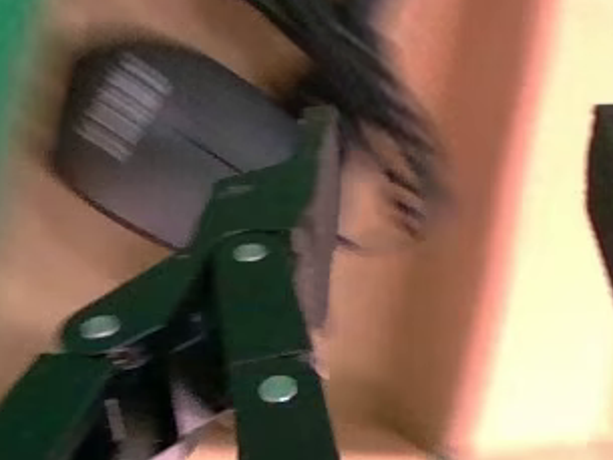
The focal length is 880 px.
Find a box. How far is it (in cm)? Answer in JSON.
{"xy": [477, 368], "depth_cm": 35.2}
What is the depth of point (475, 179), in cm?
36.5
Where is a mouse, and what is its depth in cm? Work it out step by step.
Pixel: (169, 127)
Edge pixels: (110, 218), (214, 62)
Size in pixels = sqrt((214 - 110)^2 + (218 - 62)^2) = 187 px
True size ≈ 6.3 cm
Distance = focal length * true size / size in pixels = 880 * 6.3 / 187 = 29.6 cm
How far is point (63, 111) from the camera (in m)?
0.29
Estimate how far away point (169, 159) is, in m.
0.29
